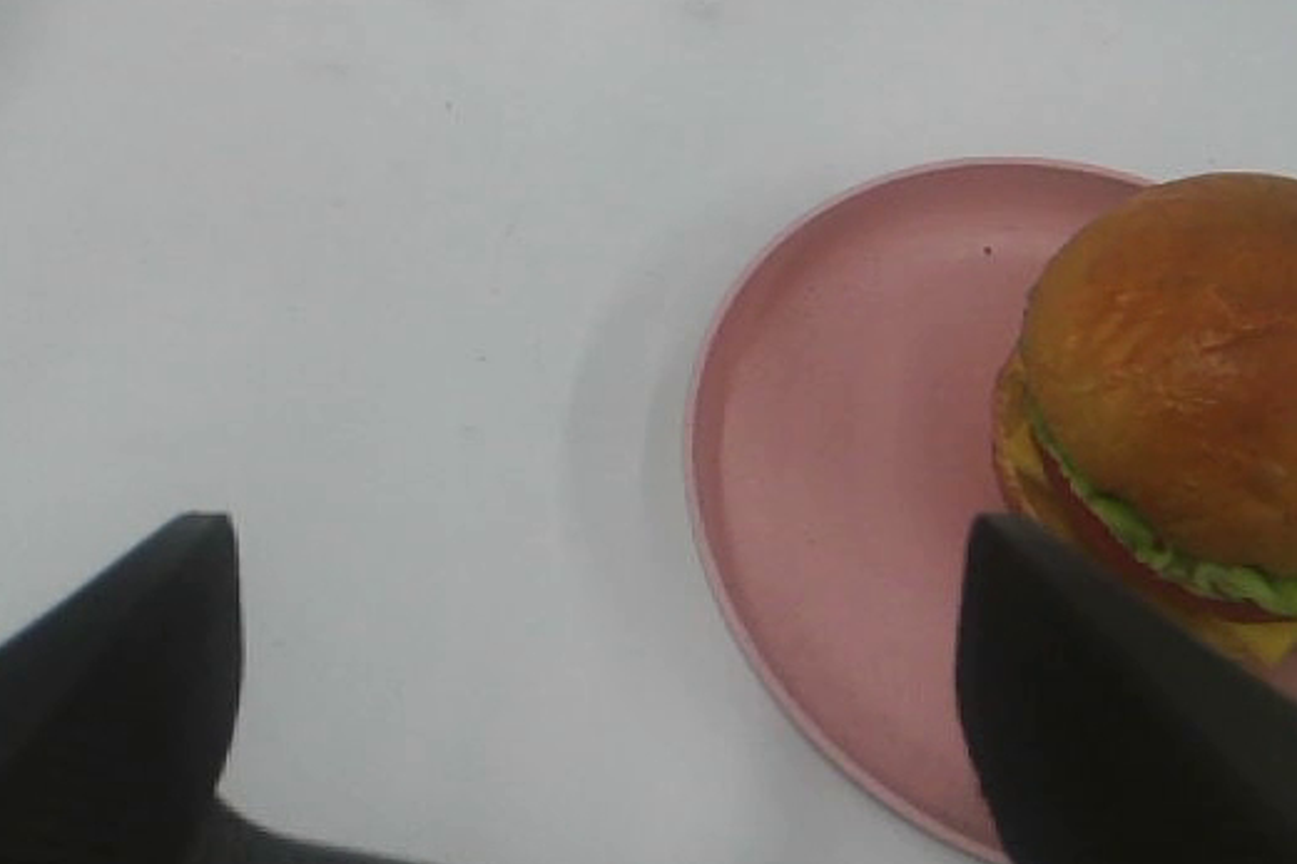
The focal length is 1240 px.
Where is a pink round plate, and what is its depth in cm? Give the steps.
Position in the image: (840, 429)
Edge pixels: (687, 443), (997, 505)
Size in the image = sqrt((997 - 687)^2 + (505 - 443)^2) = 316 px
Actual size ≈ 9.2 cm
Depth = focal length * actual size / size in the image = 1240 * 9.2 / 316 = 36.1 cm
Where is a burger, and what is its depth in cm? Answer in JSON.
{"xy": [1198, 392], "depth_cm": 27.9}
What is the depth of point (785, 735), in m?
0.331
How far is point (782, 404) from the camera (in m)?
0.376
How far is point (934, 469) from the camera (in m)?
0.366
